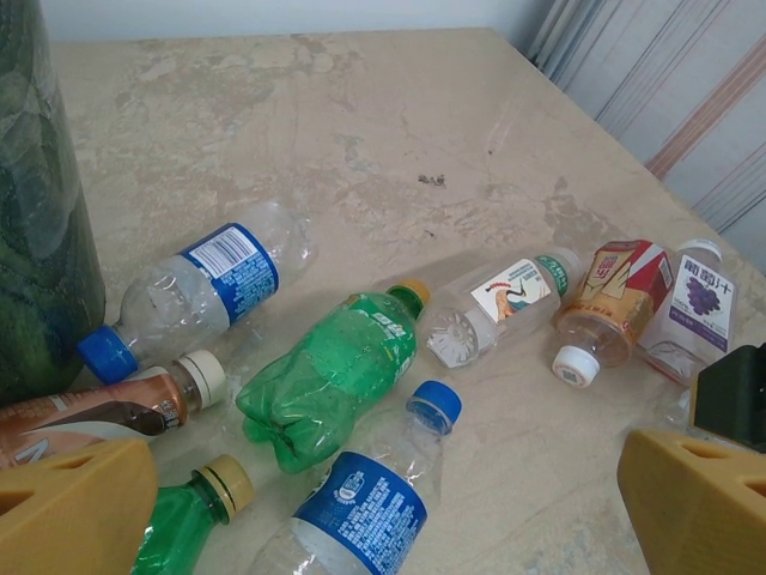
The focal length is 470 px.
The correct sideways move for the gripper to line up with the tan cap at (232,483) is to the left.
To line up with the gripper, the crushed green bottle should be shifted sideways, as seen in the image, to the right.
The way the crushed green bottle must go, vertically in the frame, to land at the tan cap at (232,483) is down.
